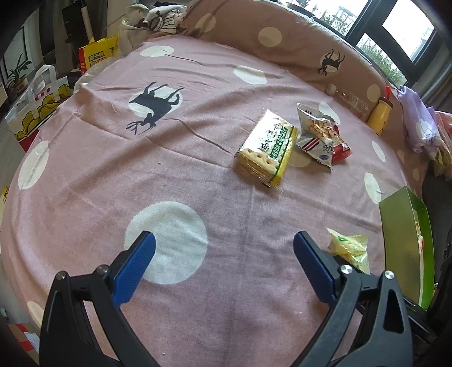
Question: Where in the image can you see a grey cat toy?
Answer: I don't see a grey cat toy.

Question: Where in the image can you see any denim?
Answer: The camera can't see the denim from here.

